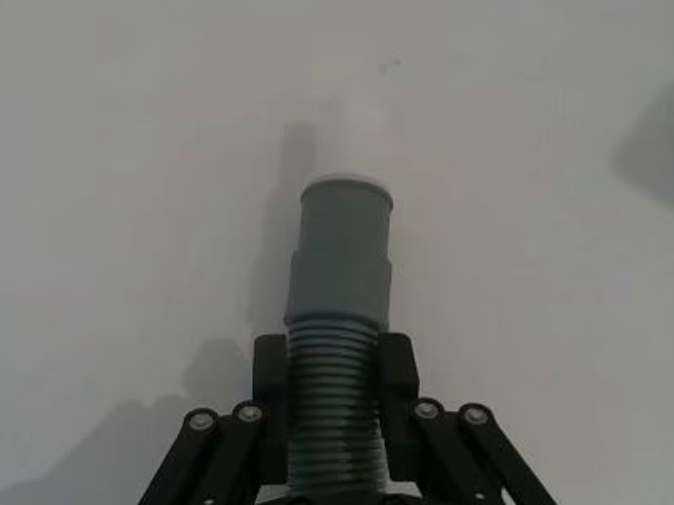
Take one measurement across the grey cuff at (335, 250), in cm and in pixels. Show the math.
True span ~ 2.5 cm
Opposite edges: (296, 248), (387, 254)
Span in pixels = sqrt((387 - 296)**2 + (254 - 248)**2) = 91 px
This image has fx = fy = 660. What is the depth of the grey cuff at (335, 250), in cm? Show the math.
Depth = focal length * true span / span in pixels = 660 * 2.5 / 91 = 18.1 cm
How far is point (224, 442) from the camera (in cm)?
14.4
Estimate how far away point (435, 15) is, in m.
0.247
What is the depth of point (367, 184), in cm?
18.6
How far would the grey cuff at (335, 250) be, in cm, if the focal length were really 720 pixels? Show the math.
Depth = focal length * true span / span in pixels = 720 * 2.5 / 91 = 19.8 cm
